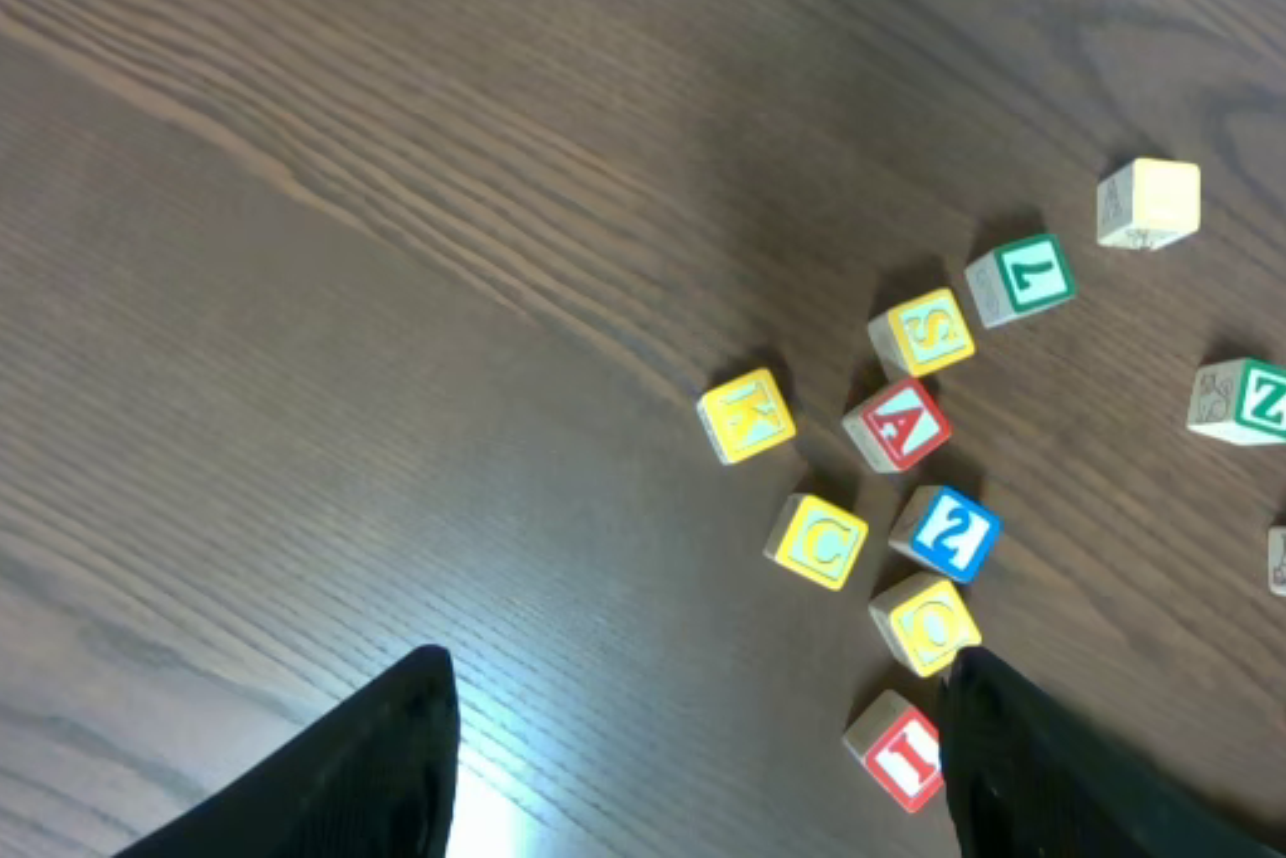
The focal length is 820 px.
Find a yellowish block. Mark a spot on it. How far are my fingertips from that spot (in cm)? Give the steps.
Where the fingertips would meet: pixel (684, 695), depth ~ 9.5 cm
Yellowish block: pixel (1148, 200), depth ~ 35.2 cm
Forward = object depth - fingertip depth = 35.2 - 9.5 = 25.7 cm
Right of the fingertips ~ 19.8 cm
Down from the fingertips ~ -12.3 cm
Straight-line distance = sqrt(forward**2 + right**2 + down**2) = sqrt(25.7**2 + 19.8**2 + (-12.3)**2) = 34.7 cm
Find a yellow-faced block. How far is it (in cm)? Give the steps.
Position in the image: (919, 333)
Opposite edges: (880, 353), (963, 318)
Apparent size = sqrt((963 - 880)**2 + (353 - 318)**2) = 90 px
True size ~ 3.7 cm
Depth = focal length * true size / apparent size = 820 * 3.7 / 90 = 33.7 cm
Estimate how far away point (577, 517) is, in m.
0.350
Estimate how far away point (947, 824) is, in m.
0.349
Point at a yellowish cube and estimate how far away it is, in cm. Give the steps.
Position in the image: (746, 416)
Opposite edges: (707, 434), (781, 400)
Apparent size = sqrt((781 - 707)**2 + (434 - 400)**2) = 81 px
True size ~ 3.2 cm
Depth = focal length * true size / apparent size = 820 * 3.2 / 81 = 32.4 cm
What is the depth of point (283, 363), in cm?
34.6
